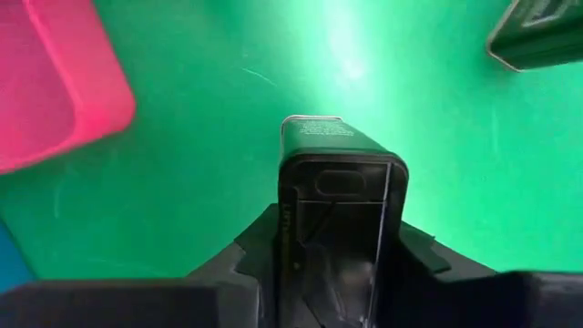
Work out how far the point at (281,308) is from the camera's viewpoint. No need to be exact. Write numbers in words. Three inches
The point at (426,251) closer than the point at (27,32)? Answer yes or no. Yes
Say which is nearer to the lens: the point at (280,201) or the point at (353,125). The point at (280,201)
